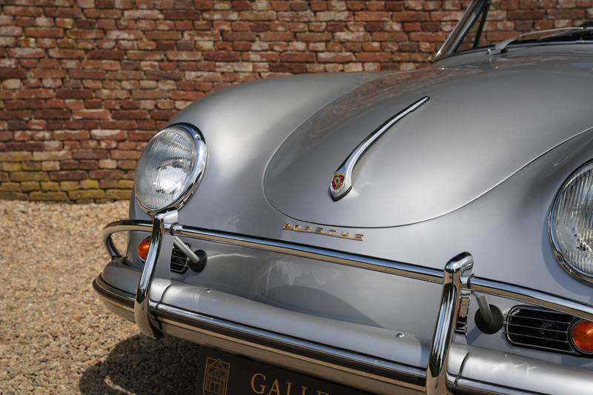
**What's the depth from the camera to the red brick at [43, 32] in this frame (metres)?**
approximately 4.316m

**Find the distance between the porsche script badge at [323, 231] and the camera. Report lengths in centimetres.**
approximately 177.7cm

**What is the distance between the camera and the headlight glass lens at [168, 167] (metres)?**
approximately 2.016m

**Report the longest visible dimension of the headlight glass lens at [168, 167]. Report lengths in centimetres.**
approximately 19.1cm

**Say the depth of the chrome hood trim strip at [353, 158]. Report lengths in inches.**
approximately 72.9in

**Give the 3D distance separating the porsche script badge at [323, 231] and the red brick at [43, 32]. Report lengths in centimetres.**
approximately 293.9cm

